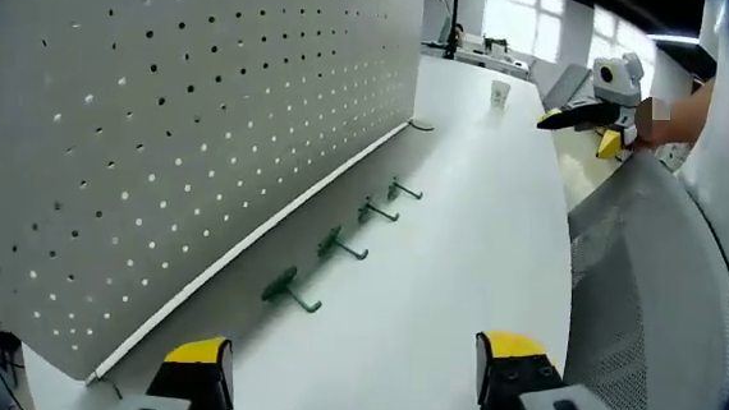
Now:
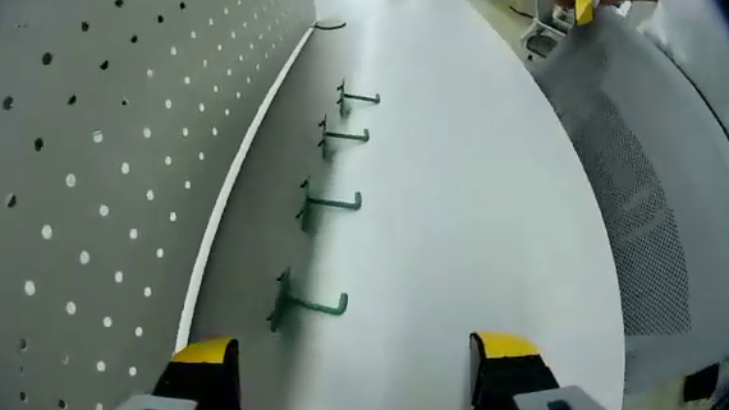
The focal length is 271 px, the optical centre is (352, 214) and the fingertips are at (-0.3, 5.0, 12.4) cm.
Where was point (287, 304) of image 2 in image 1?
[282, 290]
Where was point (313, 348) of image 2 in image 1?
[281, 322]
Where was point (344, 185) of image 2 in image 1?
[362, 242]
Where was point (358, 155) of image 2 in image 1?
[384, 228]
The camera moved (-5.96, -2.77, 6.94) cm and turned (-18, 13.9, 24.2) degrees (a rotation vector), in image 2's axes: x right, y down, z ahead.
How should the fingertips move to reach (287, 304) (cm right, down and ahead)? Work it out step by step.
In image 1: (282, 290)
Lens distortion: small
Corrected for the turn = (282, 290) rotated by (18, -13.9, -24.2) degrees = (235, 244)
Disparity in y = 244 - 304 = -60 px
Pixels from centre = 244 - 214 = 30 px
Depth = (focal length × move down - pixels from centre × move ahead) / disparity = (271 × (-2.77) - 30 × 6.94) / (-60) = (-750.67 - 208.2) / (-60) = -958.87 / (-60) = 16.0 cm
Right of the camera ≈ -4.0 cm
Down from the camera ≈ 5.7 cm
Offset = (right, down, depth) - fingertips = (-4.0, 5.7, 16.0) - (-0.3, 5.0, 12.4) = (-3.7, 0.7, 3.6) cm
Between the fingers? no
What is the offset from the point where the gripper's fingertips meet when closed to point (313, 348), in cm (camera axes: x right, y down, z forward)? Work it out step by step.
In image 1: (281, 322)
Lens distortion: small
Corrected for the turn = (281, 322) rotated by (18, -13.9, -24.2) degrees = (251, 270)
Disparity in y = 270 - 348 = -78 px
Pixels from centre = 270 - 214 = 56 px
Depth = (focal length × move down - pixels from centre × move ahead) / disparity = (271 × (-2.77) - 56 × 6.94) / (-78) = (-750.67 - 388.64) / (-78) = -1139.31 / (-78) = 14.6 cm
Right of the camera ≈ -2.3 cm
Down from the camera ≈ 7.9 cm
Offset = (right, down, depth) - fingertips = (-2.3, 7.9, 14.6) - (-0.3, 5.0, 12.4) = (-2.0, 2.9, 2.2) cm
Between the fingers? no
